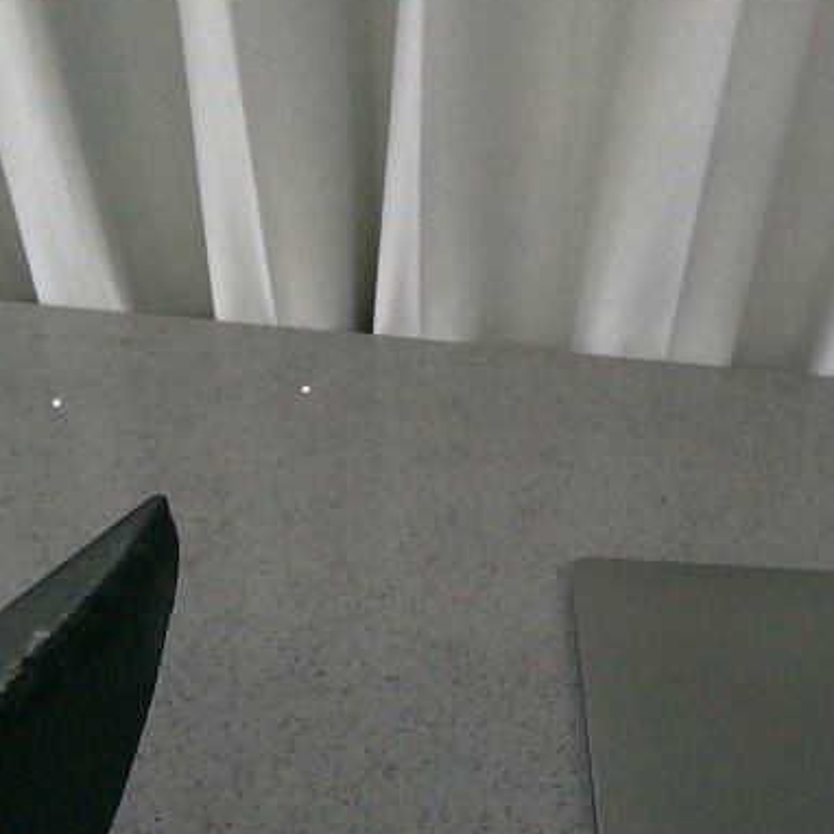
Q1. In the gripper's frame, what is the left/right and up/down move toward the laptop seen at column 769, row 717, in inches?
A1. It's 5.4 in right and 10.9 in down.

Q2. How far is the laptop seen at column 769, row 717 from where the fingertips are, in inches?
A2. I estimate 14.1 in.

